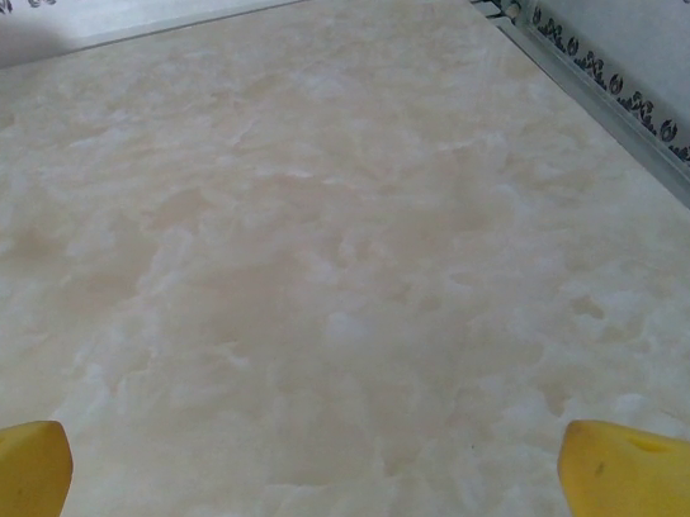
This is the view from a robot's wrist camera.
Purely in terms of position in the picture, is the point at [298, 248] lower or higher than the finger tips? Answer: The point at [298, 248] is higher in the picture.
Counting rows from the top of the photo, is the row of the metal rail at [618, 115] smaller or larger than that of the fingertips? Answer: The row number is smaller for the metal rail at [618, 115].
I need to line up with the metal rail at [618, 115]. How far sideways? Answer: Probably 23.2 cm right.
